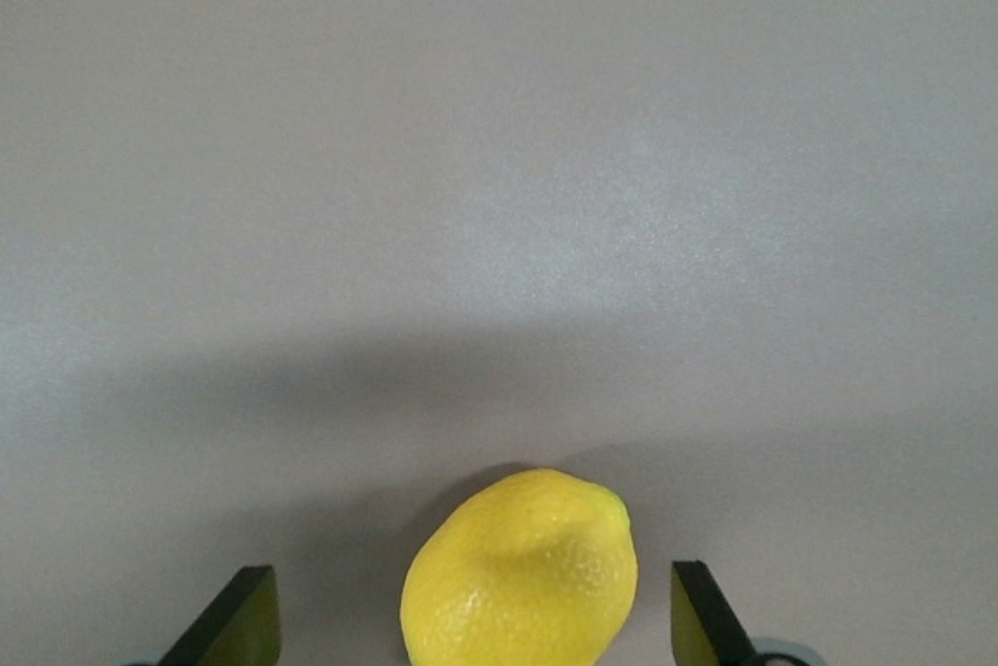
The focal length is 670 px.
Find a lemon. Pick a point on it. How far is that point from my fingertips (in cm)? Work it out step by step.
Where the fingertips would meet: at (475, 573), depth ≈ 16.4 cm
Lemon: at (518, 599), depth ≈ 19.8 cm
Ahead = object depth − fingertip depth = 19.8 − 16.4 = 3.4 cm
Right of the fingertips ≈ 1.0 cm
Down from the fingertips ≈ 2.0 cm
Total distance = √(ahead² + right² + down²) = √(3.4² + 1.0² + 2.0²) = 4.1 cm
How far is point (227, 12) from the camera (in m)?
0.24
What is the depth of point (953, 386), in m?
0.25
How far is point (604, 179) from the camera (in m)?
0.25
